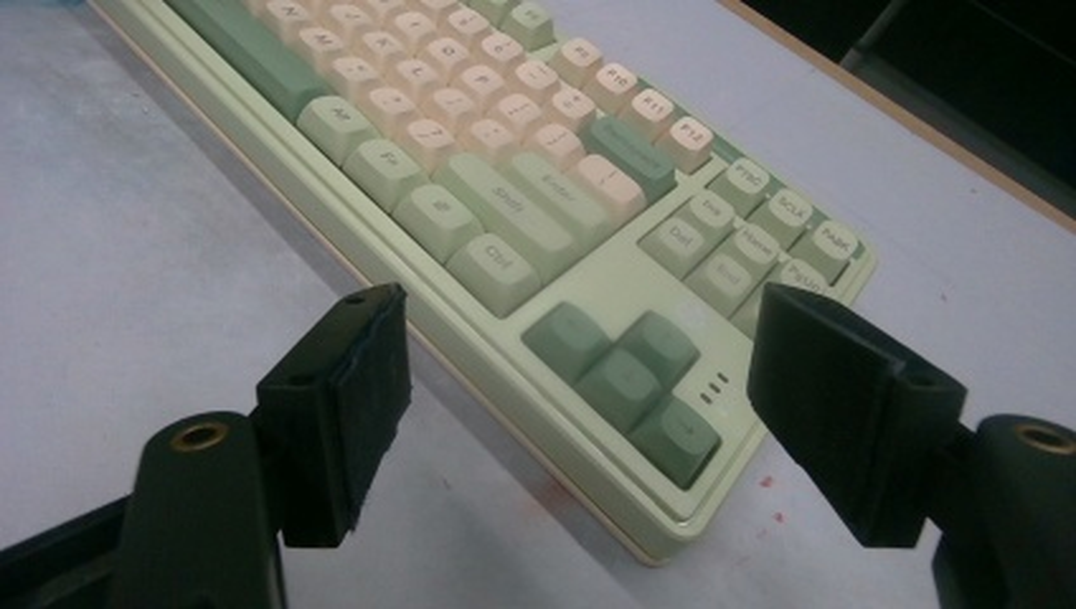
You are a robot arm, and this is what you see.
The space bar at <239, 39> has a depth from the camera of 18.1cm.
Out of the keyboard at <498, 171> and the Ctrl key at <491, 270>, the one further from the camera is the keyboard.
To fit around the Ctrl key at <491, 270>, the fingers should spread 2.2cm.
